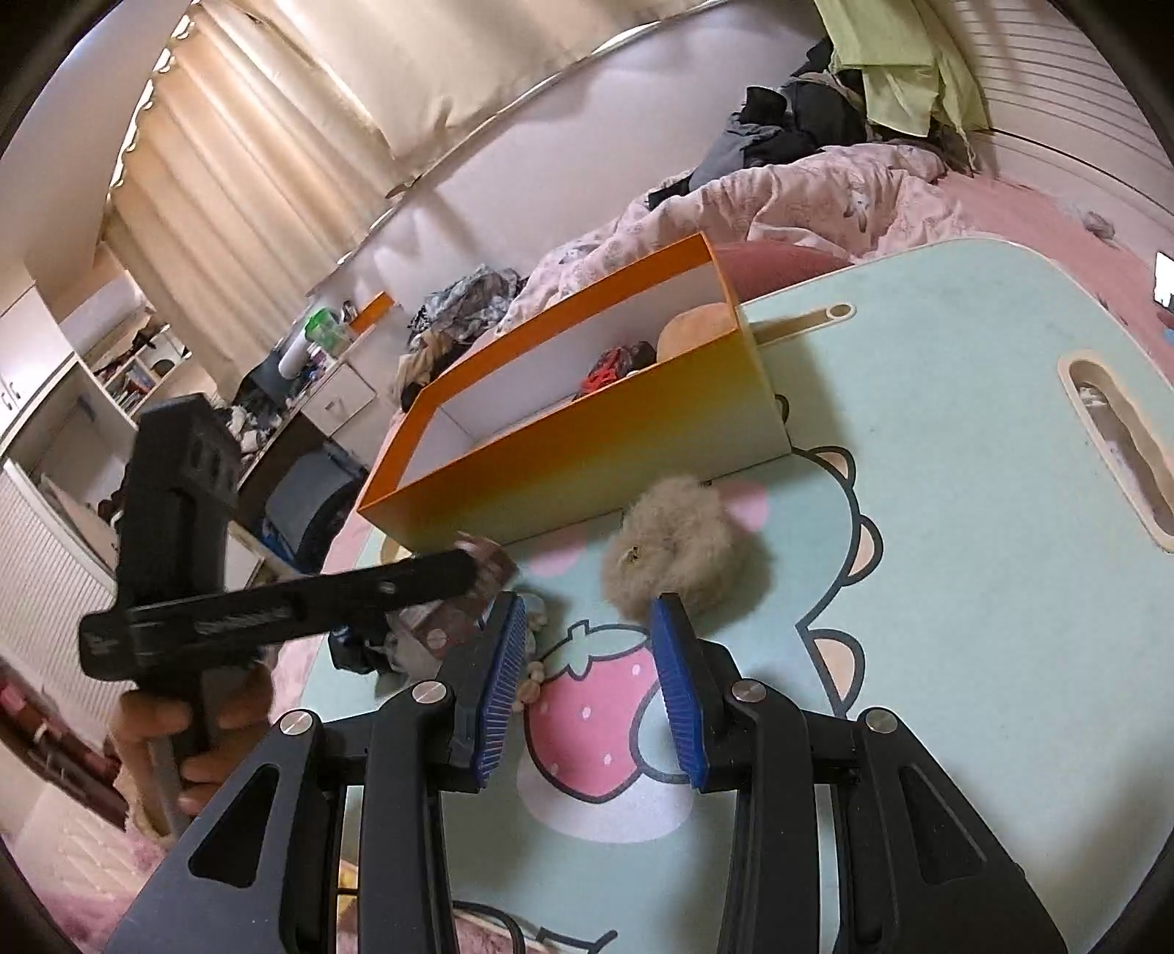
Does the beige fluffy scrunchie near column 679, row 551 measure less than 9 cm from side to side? yes
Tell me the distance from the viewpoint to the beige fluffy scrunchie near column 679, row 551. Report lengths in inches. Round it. It's 6 in away.
